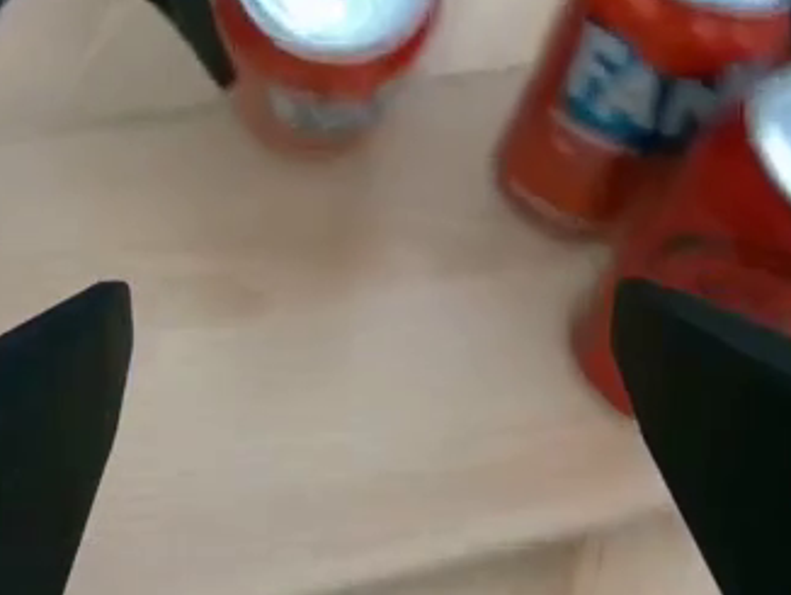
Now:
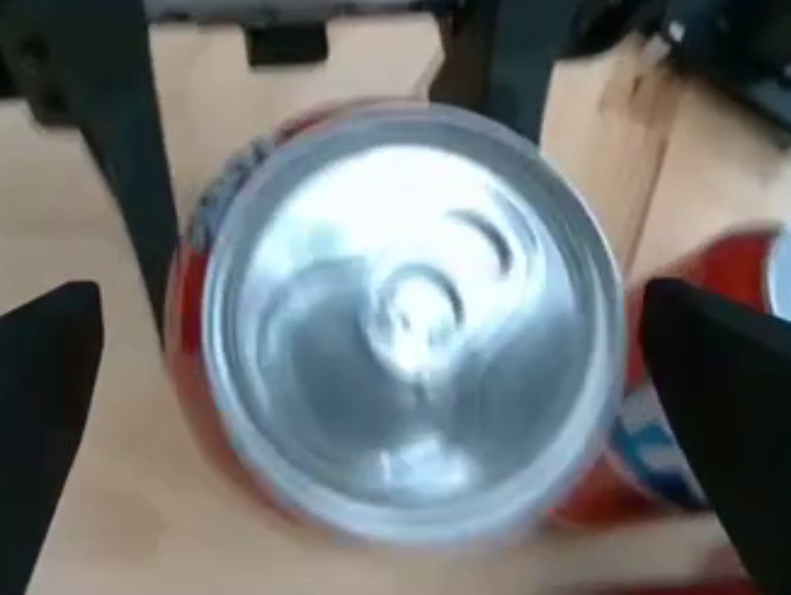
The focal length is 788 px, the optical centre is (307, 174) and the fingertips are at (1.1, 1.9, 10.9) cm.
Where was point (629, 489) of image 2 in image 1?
[608, 156]
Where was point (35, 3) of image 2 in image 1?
out of view
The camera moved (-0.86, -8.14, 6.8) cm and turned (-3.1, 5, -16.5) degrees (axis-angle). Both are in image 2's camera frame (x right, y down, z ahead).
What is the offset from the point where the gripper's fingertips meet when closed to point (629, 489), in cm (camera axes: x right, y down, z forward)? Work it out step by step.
Same point in image 1: (608, 156)
Lens distortion: small
Without the rotation = (608, 156) rotated by (3.1, -5, 16.5) degrees = (531, 189)
Parallax in y = 189 - 489 = -300 px
Pixels from centre = 189 - 174 = 15 px
Depth = (focal length * move down - pixels from centre * move ahead) / parallax = (788 * (-8.14) - 15 * 6.8) / (-300) = (-6414.32 - 102) / (-300) = -6516.32 / (-300) = 21.7 cm
Right of the camera ≈ 9.0 cm
Down from the camera ≈ 8.8 cm
From the fingertips = (right, down, depth) - fingertips = (9.0, 8.8, 21.7) - (1.1, 1.9, 10.9) = (7.9, 6.9, 10.8) cm
Between the fingers? no
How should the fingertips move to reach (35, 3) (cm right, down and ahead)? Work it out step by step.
Same point in image 1: out of view, so can't triangulate
Depth ≈ 15.1 cm
Right of the camera = (x - centre x) * depth / focal length = (35 - 307) * 15.1 / 788 = -5.2 cm
Down from the camera = (y - centre y) * depth / focal length = (3 - 174) * 15.1 / 788 = -3.3 cm
From the fingertips = (right, down, depth) - fingertips = (-5.2, -3.3, 15.1) - (1.1, 1.9, 10.9) = (-6.3, -5.2, 4.2) cm
Between the fingers? no
